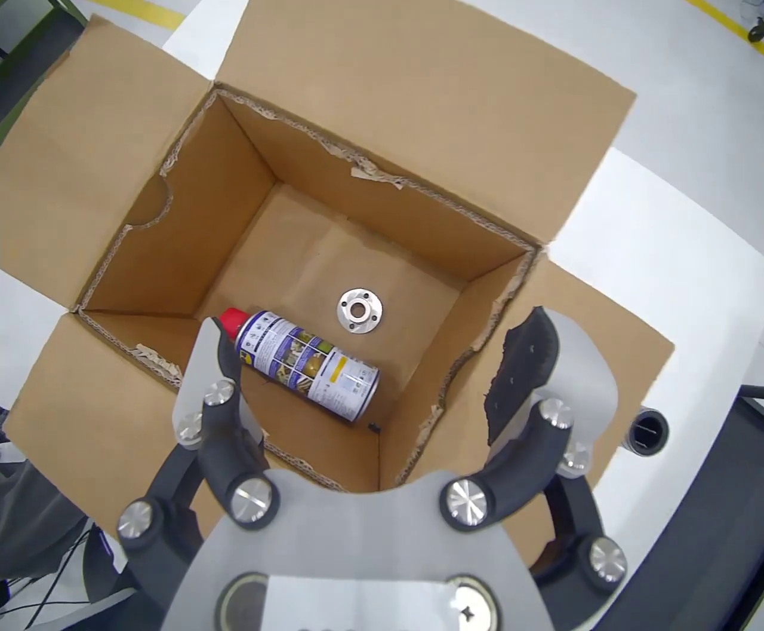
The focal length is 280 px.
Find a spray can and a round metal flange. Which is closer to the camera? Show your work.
Spray can: pixel (308, 364), depth: about 29.5 cm
Round metal flange: pixel (359, 311), depth: about 35.9 cm
Depths: 29.5 < 35.9
Closer to the camera: spray can
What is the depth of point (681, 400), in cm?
34.8
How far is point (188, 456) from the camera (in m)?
0.08
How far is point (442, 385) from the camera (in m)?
0.23
